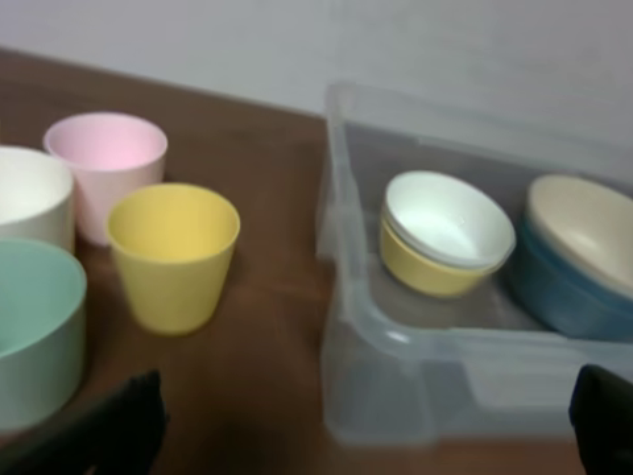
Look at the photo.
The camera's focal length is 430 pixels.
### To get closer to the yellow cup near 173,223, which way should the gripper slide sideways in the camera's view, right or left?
Left

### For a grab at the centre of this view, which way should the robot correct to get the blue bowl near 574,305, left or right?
Right

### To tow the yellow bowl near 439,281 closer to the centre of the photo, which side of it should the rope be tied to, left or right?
Left

